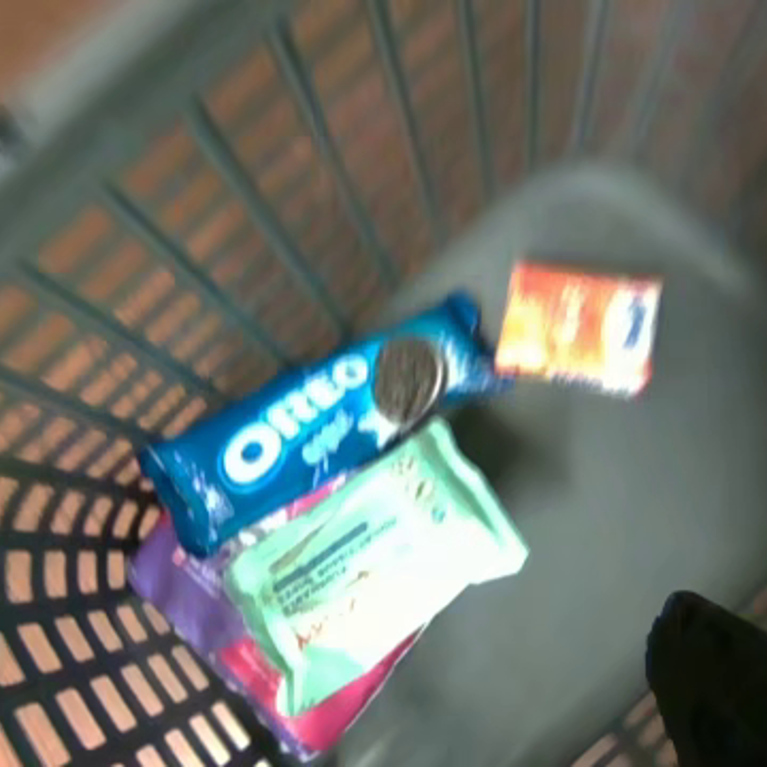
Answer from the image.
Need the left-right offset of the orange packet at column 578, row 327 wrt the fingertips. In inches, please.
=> 5.3 in right.
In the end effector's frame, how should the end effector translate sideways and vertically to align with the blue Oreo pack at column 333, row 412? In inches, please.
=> 0.3 in right and 3.6 in down.
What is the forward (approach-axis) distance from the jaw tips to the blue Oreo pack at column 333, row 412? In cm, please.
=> 23.3 cm.
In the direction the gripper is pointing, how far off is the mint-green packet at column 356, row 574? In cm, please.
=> 16.1 cm.
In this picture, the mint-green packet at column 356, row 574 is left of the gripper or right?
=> Right.
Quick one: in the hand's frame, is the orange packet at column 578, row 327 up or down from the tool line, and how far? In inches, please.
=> 2.2 in down.
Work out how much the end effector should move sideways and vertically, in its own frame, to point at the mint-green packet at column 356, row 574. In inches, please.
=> 0.7 in right and 5.2 in down.
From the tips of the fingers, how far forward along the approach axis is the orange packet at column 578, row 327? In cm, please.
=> 26.1 cm.
